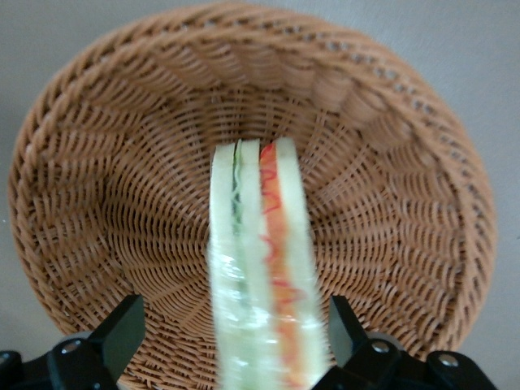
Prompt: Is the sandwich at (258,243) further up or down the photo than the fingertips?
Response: up

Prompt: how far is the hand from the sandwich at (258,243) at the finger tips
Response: 3.2 cm

